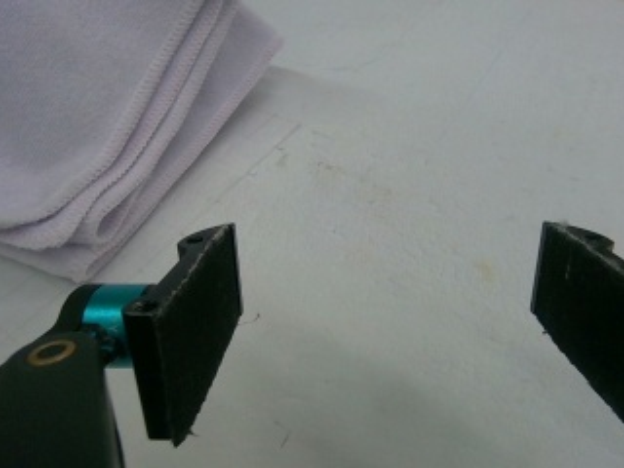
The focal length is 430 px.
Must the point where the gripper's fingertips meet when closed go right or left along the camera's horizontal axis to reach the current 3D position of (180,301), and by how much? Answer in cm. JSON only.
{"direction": "left", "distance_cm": 3.9}

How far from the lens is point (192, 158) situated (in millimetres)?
227

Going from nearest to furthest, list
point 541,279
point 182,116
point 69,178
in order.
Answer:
point 541,279, point 69,178, point 182,116

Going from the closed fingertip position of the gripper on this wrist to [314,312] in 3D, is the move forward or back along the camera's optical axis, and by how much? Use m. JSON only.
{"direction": "forward", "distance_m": 0.052}

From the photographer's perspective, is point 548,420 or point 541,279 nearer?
point 541,279

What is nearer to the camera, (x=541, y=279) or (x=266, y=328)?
(x=541, y=279)

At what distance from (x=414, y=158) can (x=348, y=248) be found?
0.223ft

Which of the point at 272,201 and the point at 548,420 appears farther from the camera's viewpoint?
the point at 272,201

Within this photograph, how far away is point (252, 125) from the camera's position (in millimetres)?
250

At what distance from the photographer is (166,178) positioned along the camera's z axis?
0.218 m

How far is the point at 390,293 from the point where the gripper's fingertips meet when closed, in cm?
5.8

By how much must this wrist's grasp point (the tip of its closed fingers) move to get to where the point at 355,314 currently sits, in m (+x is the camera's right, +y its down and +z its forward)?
(0.000, 0.024, 0.049)

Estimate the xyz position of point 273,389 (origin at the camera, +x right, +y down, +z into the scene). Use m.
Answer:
(-0.013, 0.053, 0.146)

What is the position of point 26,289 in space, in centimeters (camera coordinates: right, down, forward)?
(-12.0, 2.3, 18.7)

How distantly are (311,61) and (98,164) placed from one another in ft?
0.555

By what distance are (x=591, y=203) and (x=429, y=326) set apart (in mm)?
101

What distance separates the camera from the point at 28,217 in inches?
6.84

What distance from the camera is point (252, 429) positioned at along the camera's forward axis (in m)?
0.138

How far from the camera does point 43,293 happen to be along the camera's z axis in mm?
185

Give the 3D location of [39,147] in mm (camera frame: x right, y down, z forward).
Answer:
(-118, -38, 192)

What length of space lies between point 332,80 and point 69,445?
0.857 feet

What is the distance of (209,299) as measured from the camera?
3.33 inches

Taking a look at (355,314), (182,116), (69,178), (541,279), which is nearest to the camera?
(541,279)

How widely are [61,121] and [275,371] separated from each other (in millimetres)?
143

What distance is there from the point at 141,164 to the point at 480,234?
154 millimetres

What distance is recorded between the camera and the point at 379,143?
0.746 feet

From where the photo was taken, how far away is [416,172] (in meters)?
0.209
